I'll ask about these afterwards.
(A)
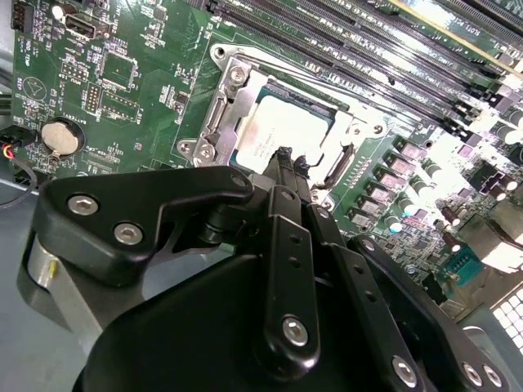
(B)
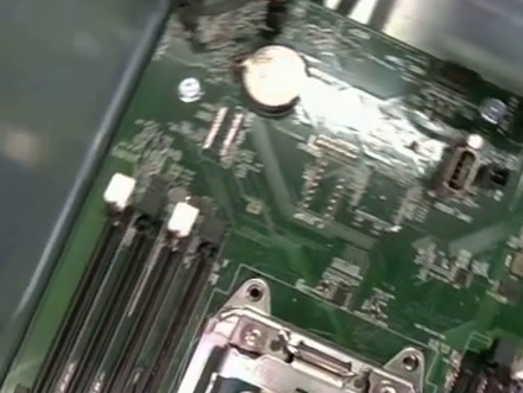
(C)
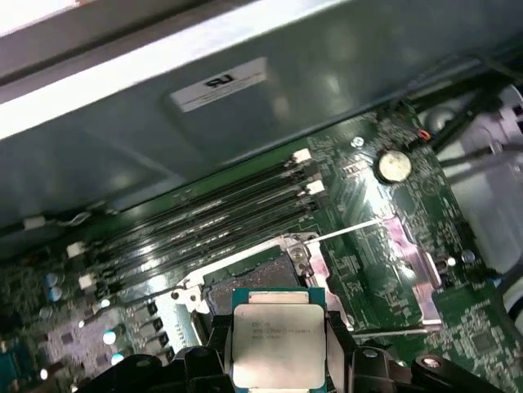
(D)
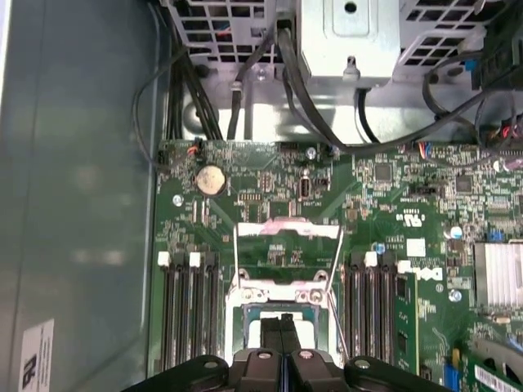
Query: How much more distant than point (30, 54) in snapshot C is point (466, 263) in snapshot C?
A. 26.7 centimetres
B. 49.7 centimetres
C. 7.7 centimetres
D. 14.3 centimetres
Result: D.
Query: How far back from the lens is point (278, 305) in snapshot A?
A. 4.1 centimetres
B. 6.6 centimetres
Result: B.
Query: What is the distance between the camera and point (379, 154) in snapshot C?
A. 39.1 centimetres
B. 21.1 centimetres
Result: B.
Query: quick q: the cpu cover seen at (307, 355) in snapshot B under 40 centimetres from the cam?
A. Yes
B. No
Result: A.
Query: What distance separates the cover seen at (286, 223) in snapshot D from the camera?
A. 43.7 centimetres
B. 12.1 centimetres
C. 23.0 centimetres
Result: C.
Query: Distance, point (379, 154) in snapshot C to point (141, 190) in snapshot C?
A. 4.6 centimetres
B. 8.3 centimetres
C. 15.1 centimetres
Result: C.
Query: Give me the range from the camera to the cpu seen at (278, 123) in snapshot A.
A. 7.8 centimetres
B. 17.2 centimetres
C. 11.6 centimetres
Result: B.
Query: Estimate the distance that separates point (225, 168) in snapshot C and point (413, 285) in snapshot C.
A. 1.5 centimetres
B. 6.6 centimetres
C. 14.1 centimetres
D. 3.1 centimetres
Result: C.
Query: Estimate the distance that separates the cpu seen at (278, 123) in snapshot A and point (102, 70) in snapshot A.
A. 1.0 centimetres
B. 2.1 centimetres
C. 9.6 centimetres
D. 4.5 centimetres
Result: C.
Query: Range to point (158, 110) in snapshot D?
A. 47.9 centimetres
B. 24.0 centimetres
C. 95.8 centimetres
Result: B.
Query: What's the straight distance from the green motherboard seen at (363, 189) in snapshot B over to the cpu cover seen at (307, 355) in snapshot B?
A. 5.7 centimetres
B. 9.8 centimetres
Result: A.
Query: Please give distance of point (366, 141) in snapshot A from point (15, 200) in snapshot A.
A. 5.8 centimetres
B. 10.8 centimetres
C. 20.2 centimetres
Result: C.
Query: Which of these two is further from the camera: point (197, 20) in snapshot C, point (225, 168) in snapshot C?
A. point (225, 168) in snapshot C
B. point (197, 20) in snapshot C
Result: A.
